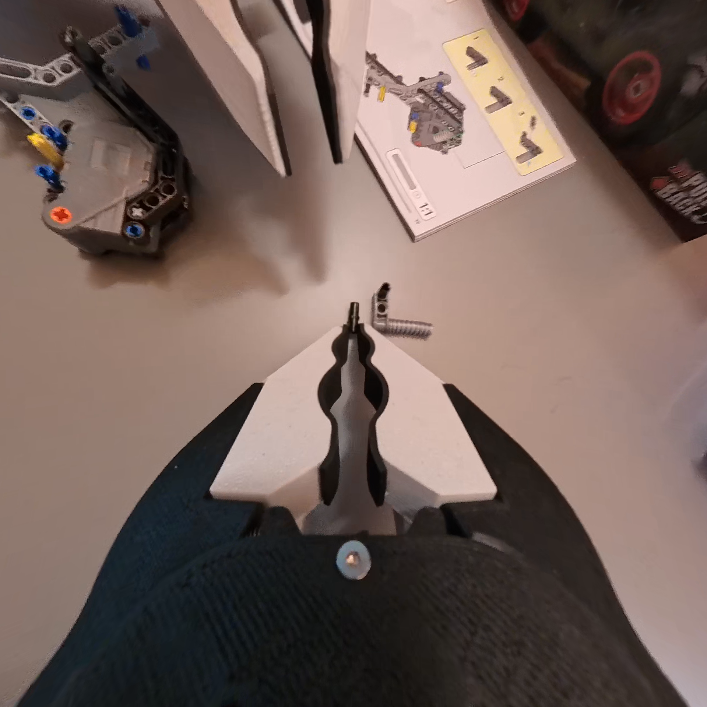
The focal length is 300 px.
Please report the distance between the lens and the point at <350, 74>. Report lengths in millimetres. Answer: The depth is 89 mm.
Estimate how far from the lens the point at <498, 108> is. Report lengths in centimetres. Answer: Approximately 19.1 cm.
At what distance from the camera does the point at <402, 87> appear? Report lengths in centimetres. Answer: I'd say 18.2 cm.
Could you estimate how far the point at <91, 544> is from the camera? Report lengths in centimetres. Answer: 12.7 cm.
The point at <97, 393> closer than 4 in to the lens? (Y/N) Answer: N.
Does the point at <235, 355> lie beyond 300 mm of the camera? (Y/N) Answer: N.
